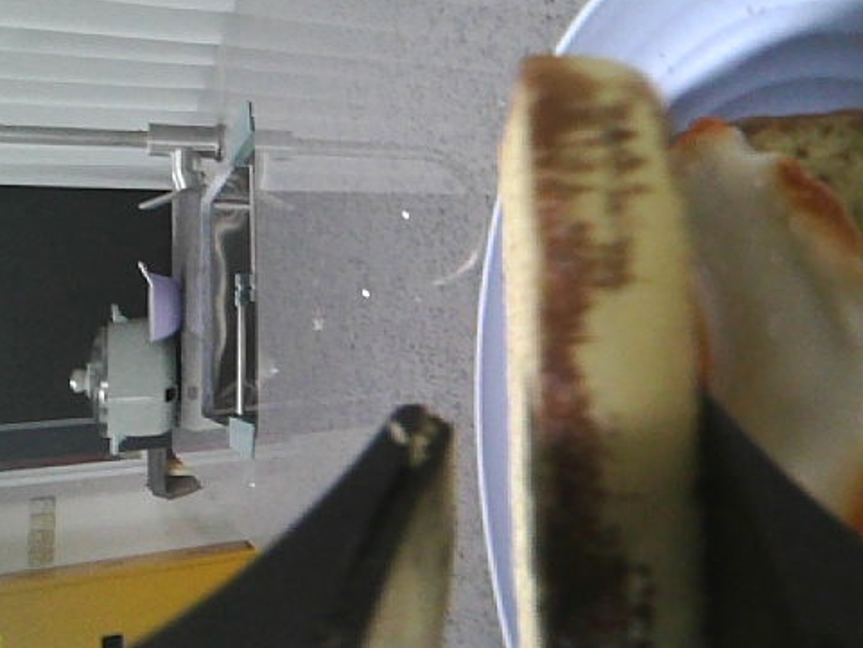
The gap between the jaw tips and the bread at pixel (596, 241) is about 4 centimeters.
